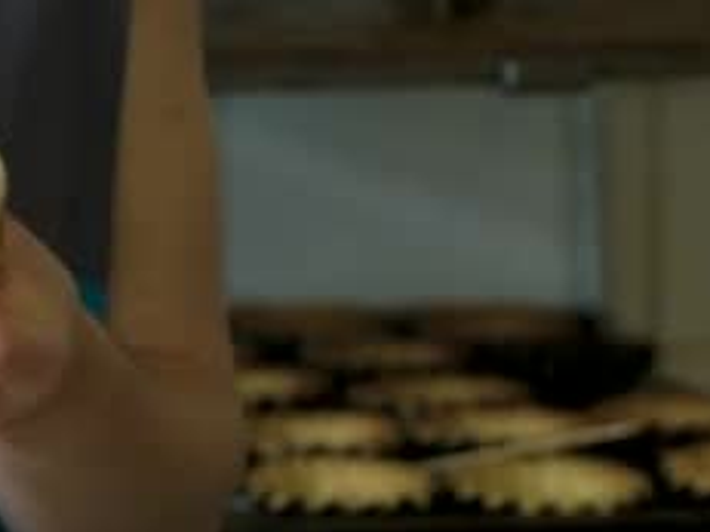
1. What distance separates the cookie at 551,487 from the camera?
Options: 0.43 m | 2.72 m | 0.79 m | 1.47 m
2.72 m
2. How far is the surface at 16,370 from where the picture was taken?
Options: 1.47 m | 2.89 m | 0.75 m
1.47 m
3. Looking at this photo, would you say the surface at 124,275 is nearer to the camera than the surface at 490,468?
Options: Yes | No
Yes
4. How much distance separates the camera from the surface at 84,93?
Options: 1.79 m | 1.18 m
1.79 m
